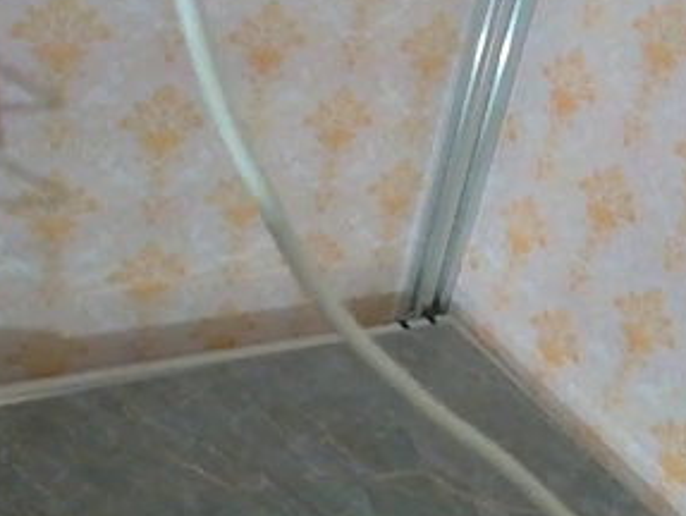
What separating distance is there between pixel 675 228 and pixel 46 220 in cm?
43.2

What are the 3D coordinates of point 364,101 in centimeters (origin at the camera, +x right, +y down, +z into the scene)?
(1.8, -12.2, 73.4)

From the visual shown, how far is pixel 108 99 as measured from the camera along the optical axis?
635 mm

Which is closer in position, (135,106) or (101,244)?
(135,106)

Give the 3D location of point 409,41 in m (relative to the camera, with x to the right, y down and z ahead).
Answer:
(0.053, -0.167, 0.727)

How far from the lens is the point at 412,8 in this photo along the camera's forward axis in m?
0.711

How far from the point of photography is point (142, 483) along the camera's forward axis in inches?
22.50

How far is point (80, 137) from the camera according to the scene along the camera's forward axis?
0.639 metres

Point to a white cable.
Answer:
[455, 424]

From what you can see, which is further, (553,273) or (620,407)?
(553,273)

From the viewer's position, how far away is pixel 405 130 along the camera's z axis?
2.525ft

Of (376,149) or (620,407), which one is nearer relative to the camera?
(620,407)

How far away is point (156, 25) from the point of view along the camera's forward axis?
625mm

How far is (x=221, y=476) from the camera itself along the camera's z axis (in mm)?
587

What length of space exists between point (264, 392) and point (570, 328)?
24.3 centimetres

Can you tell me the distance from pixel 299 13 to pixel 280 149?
10.5 centimetres

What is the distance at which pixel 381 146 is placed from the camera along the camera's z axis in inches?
30.16

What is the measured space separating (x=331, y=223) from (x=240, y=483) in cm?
26.5
